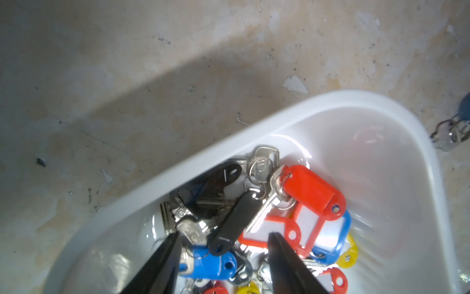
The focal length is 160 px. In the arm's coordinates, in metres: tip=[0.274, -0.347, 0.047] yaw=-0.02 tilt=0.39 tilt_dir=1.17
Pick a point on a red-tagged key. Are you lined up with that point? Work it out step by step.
Red-tagged key: at (309, 189)
Spot straight below the gripper: (226, 225)
Gap right in the image ≈ 0.059 m
Gap up in the image ≈ 0.020 m
Image right, in the arm's axes = (cos(yaw), sin(yaw)) = (cos(-0.02), sin(-0.02)) = (1.000, -0.020)
Image up, in the arm's axes = (-sin(yaw), cos(yaw)) = (0.020, 1.000)
Move = gap right * image right + gap up * image up = 0.059 * (1.000, -0.020) + 0.020 * (0.020, 1.000) = (0.059, 0.019) m
Target = tip + move = (0.274, -0.347) + (0.059, 0.019) = (0.333, -0.328) m
Distance to move = sqrt(0.059^2 + 0.019^2) = 0.062 m
Lined up (within 0.02 m)? 0.062 >= 0.02, so no
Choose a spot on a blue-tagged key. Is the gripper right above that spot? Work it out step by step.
Blue-tagged key: at (213, 267)
Spot straight below the gripper: (226, 225)
Gap right in the image ≈ -0.009 m
Gap up in the image ≈ -0.032 m
Image right, in the arm's axes = (cos(yaw), sin(yaw)) = (cos(-0.02), sin(-0.02)) = (1.000, -0.020)
Image up, in the arm's axes = (-sin(yaw), cos(yaw)) = (0.020, 1.000)
Move = gap right * image right + gap up * image up = -0.009 * (1.000, -0.020) + (-0.032) * (0.020, 1.000) = (-0.010, -0.032) m
Target = tip + move = (0.274, -0.347) + (-0.010, -0.032) = (0.264, -0.379) m
Distance to move = sqrt((-0.010)^2 + (-0.032)^2) = 0.034 m
Lined up (within 0.02 m)? 0.034 >= 0.02, so no
